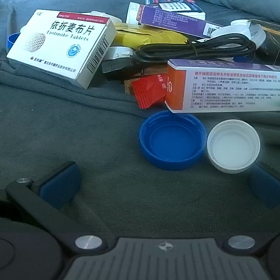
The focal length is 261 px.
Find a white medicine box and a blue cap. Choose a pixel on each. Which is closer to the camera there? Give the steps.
White medicine box: at (62, 47), depth: about 19.8 cm
Blue cap: at (172, 140), depth: about 15.4 cm
Depths: 15.4 < 19.8
Answer: blue cap
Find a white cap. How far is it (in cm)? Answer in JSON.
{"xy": [233, 145], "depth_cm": 14.4}
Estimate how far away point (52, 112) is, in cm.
18.0
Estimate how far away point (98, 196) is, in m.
0.129
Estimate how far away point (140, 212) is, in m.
0.124
